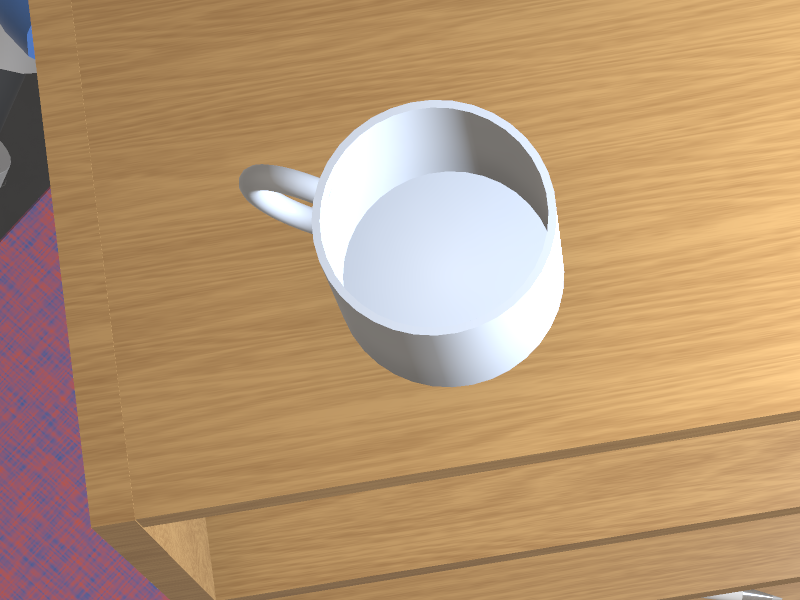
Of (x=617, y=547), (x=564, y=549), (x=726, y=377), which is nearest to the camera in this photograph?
(x=726, y=377)

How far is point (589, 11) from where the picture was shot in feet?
3.697

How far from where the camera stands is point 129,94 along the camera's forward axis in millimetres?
1135

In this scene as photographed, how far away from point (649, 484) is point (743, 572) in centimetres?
21.2

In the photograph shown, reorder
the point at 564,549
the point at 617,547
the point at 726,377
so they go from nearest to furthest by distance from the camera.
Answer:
the point at 726,377, the point at 564,549, the point at 617,547

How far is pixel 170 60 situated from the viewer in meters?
1.138

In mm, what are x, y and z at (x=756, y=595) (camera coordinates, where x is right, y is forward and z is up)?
(212, 1670, -176)

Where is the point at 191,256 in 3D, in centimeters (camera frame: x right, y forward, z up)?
(-8.3, 111.5, 1.7)

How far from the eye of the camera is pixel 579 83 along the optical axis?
1.119 m

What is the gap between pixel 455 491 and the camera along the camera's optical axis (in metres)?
1.291

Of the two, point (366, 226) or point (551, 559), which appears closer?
point (366, 226)

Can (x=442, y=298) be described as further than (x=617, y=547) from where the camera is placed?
No

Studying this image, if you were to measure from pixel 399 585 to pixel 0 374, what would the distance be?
39.4cm

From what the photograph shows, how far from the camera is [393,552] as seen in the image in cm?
128.6

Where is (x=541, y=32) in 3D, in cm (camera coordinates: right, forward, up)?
(5.7, 112.6, 10.7)

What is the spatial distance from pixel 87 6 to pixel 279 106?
9.2cm

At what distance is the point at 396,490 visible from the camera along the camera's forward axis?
1294mm

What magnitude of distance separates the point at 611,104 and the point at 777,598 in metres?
0.626

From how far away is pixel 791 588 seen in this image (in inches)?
66.04

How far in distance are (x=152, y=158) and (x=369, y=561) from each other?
0.829 feet

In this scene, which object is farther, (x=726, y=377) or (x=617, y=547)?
(x=617, y=547)

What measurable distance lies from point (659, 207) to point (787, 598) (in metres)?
0.626

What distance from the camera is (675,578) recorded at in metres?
1.479
